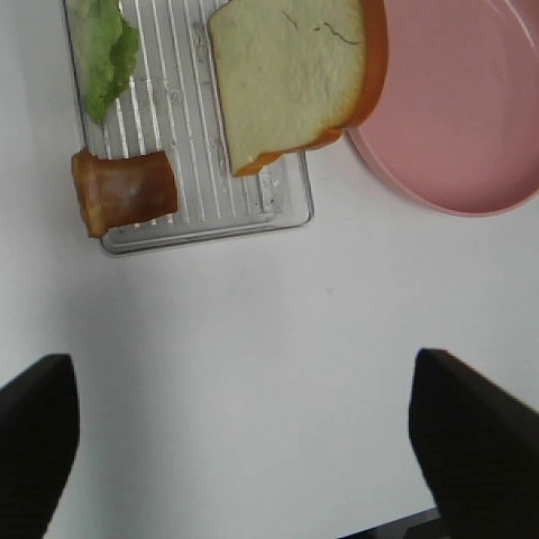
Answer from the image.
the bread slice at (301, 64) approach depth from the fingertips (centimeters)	21.7
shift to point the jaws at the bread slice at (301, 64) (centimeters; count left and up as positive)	[-3.5, 5.7]
